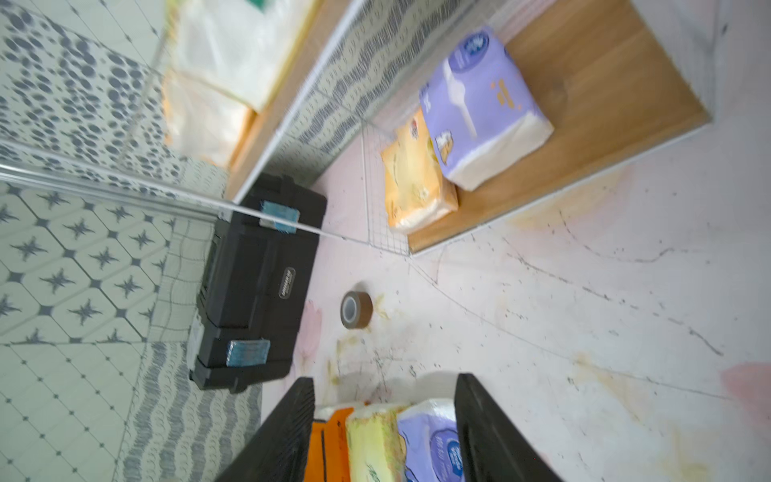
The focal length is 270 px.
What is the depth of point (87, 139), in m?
0.551
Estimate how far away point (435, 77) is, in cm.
31.3
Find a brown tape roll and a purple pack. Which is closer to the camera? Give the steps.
Brown tape roll: at (357, 302), depth ≈ 42.7 cm
Purple pack: at (488, 124), depth ≈ 25.4 cm
Compare the depths: 25.4 < 42.7
Answer: purple pack
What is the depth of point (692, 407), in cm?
17.8
